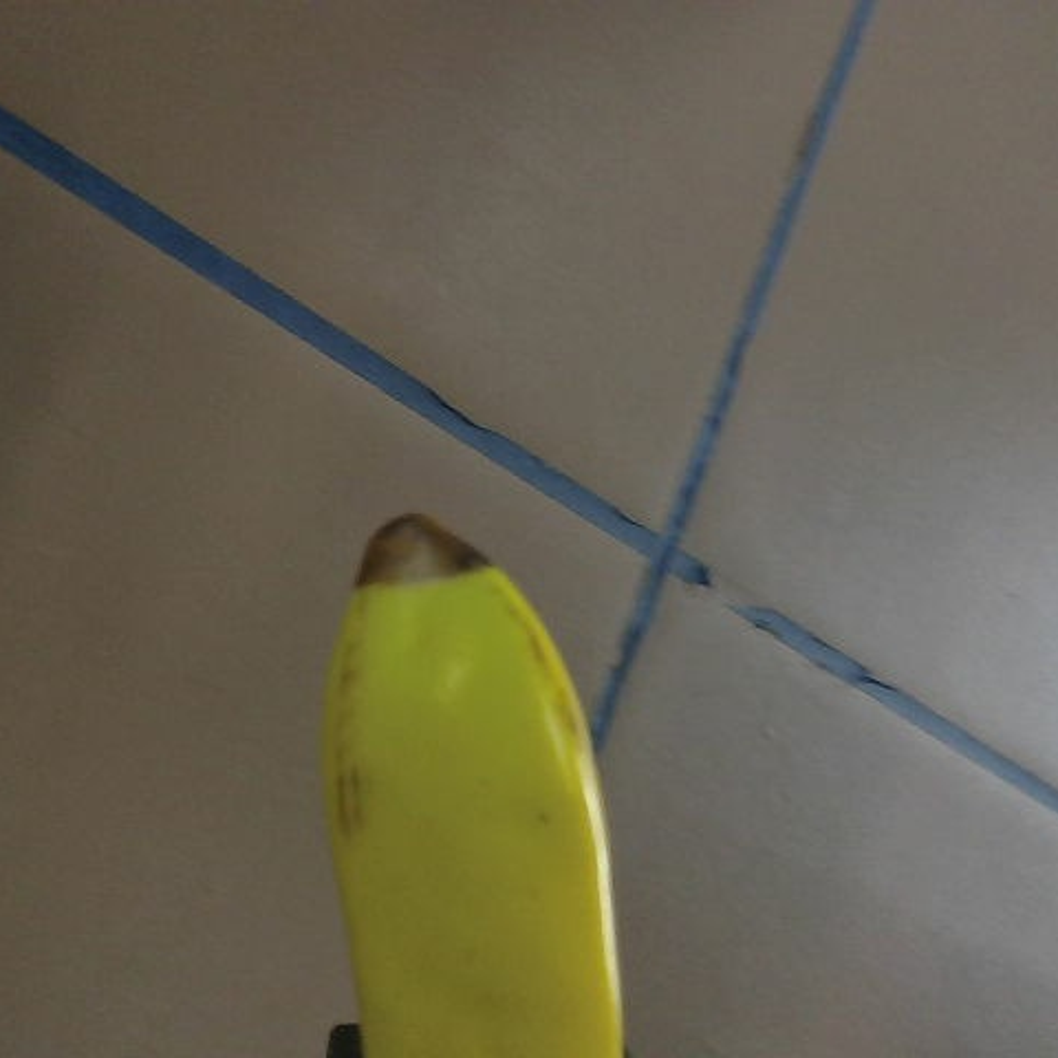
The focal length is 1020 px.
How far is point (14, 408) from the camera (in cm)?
30.0
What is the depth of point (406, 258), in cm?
35.9
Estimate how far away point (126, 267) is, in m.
0.312
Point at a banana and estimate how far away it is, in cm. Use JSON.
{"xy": [470, 843], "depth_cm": 11.7}
